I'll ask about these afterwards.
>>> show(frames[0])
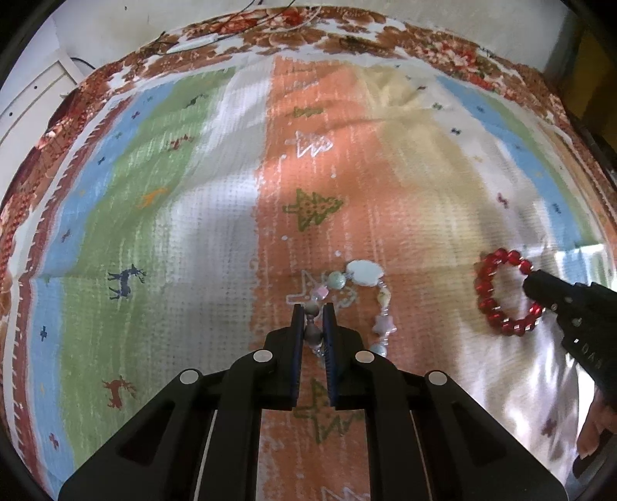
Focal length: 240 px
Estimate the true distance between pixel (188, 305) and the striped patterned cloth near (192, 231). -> 0.054 metres.
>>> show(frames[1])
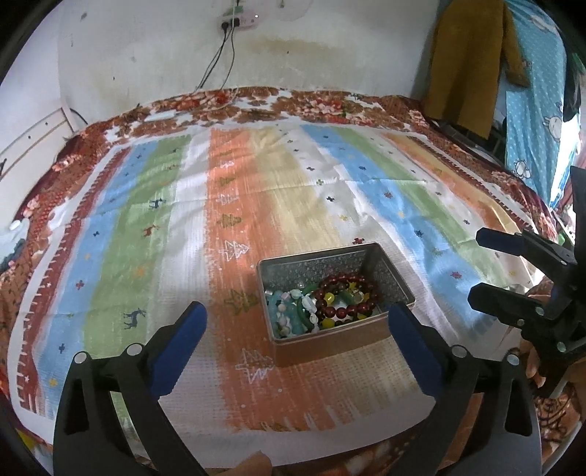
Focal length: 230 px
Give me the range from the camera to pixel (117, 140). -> 0.600 metres.
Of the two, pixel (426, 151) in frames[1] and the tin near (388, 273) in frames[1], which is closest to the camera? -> The tin near (388, 273) in frames[1].
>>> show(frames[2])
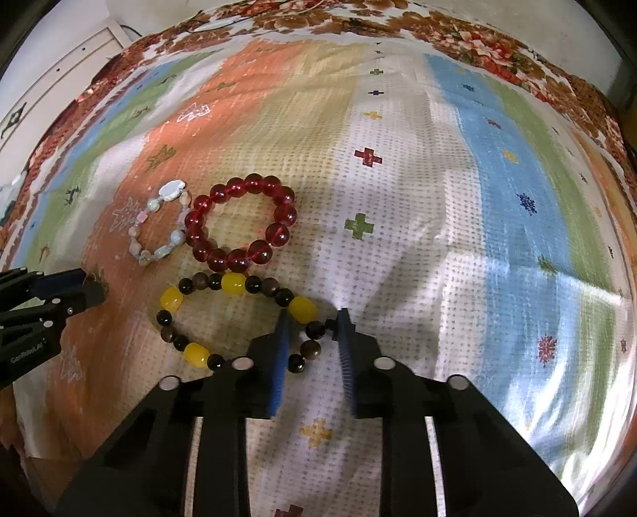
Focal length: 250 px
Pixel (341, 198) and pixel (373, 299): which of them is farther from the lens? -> Pixel (341, 198).
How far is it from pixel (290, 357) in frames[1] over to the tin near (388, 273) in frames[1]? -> 0.136 metres.
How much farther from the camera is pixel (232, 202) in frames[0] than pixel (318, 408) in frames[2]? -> 0.065 metres.
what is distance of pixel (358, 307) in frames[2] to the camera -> 0.120 metres.
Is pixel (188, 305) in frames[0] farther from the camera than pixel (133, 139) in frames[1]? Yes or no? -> No.
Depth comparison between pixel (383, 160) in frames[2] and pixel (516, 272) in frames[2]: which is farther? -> Pixel (383, 160) in frames[2].
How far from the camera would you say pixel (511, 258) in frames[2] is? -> 0.124 metres.
